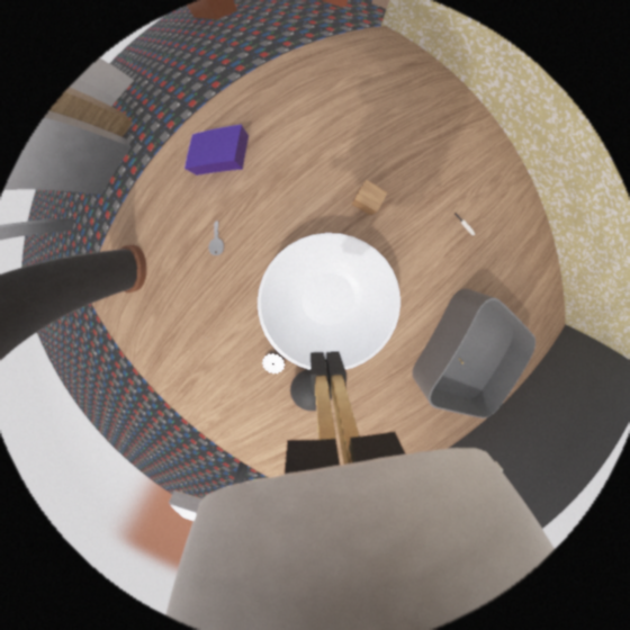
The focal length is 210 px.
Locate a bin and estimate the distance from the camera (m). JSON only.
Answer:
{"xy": [480, 356], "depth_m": 0.323}

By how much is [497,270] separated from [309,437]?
1.628ft

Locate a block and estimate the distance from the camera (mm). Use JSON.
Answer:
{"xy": [369, 198], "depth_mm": 226}

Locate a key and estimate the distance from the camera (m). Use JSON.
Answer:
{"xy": [216, 242], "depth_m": 0.270}

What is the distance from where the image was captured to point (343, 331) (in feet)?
0.994

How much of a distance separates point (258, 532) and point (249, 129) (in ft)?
1.254

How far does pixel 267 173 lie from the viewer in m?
0.243

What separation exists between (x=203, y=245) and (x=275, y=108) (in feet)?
0.823

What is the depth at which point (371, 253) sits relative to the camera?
0.235m

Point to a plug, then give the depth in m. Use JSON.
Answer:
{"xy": [465, 224], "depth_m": 0.250}

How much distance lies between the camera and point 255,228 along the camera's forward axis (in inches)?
10.56

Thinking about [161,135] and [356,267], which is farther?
[161,135]

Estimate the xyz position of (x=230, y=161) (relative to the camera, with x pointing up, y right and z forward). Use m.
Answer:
(0.202, -0.112, 0.207)

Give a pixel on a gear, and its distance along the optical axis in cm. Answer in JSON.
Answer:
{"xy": [273, 361], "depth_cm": 31.2}

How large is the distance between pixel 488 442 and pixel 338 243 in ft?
1.949

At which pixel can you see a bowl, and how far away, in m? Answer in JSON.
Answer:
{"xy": [329, 299], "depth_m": 0.293}

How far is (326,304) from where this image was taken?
0.295 metres

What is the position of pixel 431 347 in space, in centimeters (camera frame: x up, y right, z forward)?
(-5.2, 19.0, 30.2)

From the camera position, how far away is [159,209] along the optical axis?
9.94 inches

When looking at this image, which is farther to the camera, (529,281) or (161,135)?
(161,135)

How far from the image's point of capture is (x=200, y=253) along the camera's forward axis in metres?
0.278

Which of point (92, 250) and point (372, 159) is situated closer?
point (372, 159)

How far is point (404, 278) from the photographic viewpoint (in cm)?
28.6
